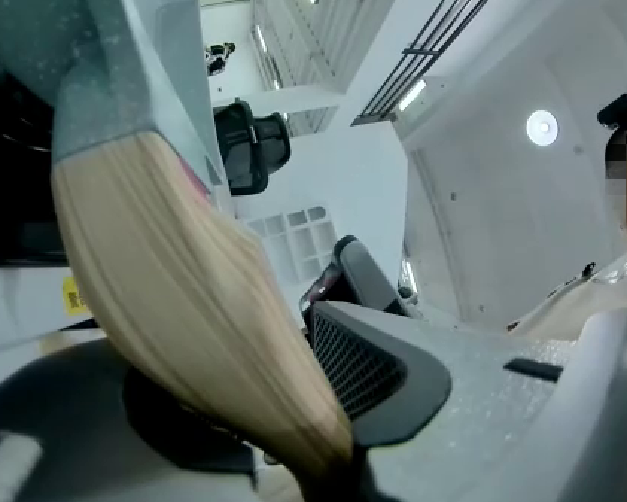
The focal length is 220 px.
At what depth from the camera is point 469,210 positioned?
14.307 feet

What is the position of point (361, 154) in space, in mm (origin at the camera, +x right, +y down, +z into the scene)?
(761, -1458, 3206)

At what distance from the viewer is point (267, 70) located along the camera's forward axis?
375.4cm

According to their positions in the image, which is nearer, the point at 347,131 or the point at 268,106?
the point at 268,106

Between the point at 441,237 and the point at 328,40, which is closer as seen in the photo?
the point at 328,40

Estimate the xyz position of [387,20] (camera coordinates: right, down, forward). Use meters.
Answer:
(0.706, -1.879, 1.236)

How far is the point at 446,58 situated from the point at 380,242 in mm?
2838

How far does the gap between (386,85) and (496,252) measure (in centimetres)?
386.3

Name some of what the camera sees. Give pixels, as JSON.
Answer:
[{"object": "handle", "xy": [201, 297]}]

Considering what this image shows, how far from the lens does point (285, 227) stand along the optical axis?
113.79 inches

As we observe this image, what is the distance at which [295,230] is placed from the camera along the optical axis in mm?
2922

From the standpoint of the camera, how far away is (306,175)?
9.754 ft

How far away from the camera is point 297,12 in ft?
7.76

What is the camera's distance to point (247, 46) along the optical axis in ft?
12.35

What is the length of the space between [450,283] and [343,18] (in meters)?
6.06

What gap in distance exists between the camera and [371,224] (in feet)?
10.75

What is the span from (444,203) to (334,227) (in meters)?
3.47

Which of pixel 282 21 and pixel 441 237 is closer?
pixel 282 21
